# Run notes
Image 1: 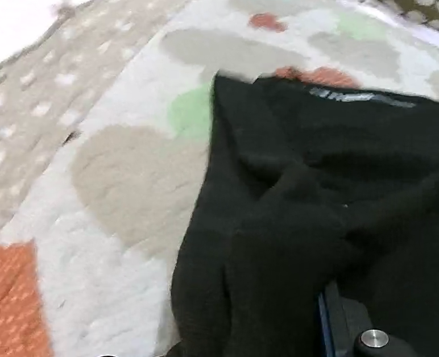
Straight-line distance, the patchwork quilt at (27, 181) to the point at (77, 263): 6.4 cm.
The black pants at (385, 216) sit 17.3 cm from the camera.
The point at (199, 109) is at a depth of 25.8 cm.
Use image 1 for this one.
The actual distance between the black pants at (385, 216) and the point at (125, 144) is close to 16.4 cm.
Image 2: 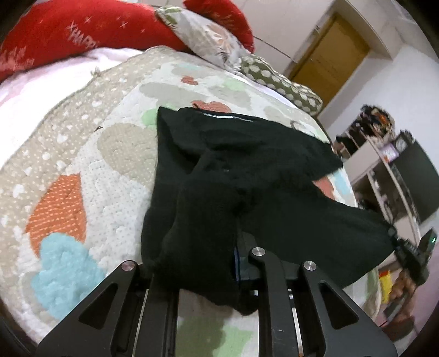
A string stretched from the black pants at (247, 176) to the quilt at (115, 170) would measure 16.0 cm.
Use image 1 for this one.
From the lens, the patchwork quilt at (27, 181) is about 18.8 cm away.
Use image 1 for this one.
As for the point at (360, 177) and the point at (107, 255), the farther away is the point at (360, 177).
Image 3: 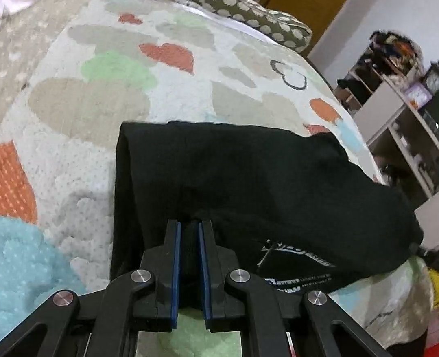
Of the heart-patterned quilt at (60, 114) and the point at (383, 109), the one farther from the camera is the point at (383, 109).
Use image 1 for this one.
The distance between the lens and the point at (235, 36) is 34.8 cm.
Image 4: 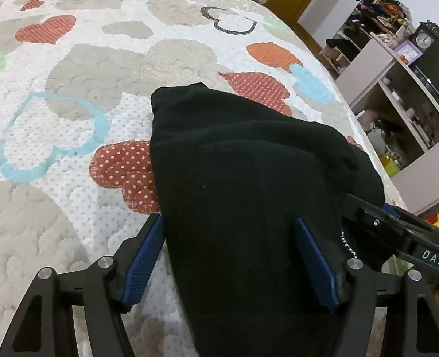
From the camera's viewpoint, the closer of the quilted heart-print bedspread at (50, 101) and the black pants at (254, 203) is the black pants.
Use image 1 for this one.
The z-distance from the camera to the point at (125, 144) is 22.2 cm.
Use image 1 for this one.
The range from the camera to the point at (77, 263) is 16.3 cm.
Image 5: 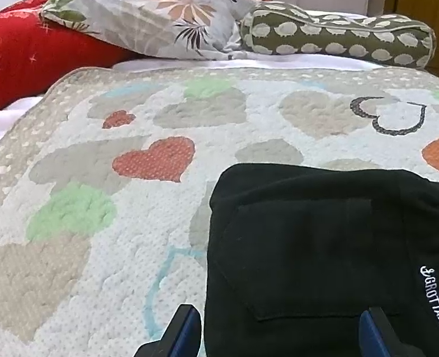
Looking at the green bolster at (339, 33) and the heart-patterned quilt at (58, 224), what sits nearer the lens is the heart-patterned quilt.
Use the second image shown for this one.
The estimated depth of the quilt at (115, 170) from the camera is 16.8 cm.
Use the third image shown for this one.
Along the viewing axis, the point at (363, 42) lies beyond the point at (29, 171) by 208.3 cm.
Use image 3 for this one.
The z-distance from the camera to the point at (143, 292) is 6.8 cm.
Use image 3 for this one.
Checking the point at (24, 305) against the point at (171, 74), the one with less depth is the point at (24, 305).
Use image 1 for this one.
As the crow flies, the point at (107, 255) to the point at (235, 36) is 26.8 cm.
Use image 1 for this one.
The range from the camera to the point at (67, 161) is 20.5 cm.
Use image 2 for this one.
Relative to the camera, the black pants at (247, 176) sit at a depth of 21.1 cm.
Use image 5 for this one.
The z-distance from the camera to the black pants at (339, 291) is 16.3 cm.
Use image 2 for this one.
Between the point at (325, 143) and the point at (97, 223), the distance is 60.9 cm.
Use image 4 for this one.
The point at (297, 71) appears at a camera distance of 32.4 cm.
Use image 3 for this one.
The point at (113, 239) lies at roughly 15.1 cm from the camera.
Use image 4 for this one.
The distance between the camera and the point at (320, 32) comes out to 218.6 cm.
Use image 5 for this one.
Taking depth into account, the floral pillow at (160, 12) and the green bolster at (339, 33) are 36.2 cm apart.
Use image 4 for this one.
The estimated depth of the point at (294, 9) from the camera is 229.7 cm.
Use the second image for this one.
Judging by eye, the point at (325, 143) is 47.2 cm from the camera.
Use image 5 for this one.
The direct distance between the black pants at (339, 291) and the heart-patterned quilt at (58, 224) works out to 25.2 cm.
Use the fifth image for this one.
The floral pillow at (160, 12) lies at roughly 63.4 cm from the camera.
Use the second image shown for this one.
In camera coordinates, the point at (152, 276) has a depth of 6.5 cm.
